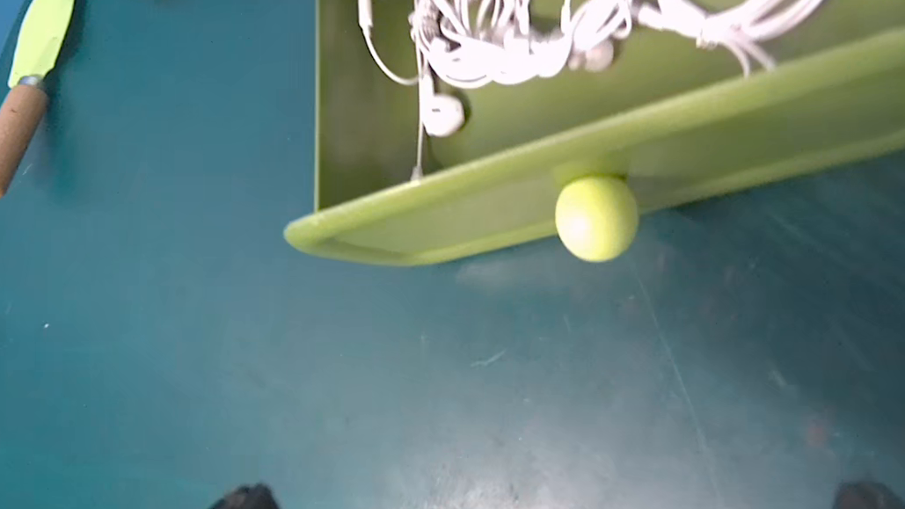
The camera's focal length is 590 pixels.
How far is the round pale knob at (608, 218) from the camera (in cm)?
16.3
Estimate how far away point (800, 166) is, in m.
0.170
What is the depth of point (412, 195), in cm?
16.2
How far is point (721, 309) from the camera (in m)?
0.185
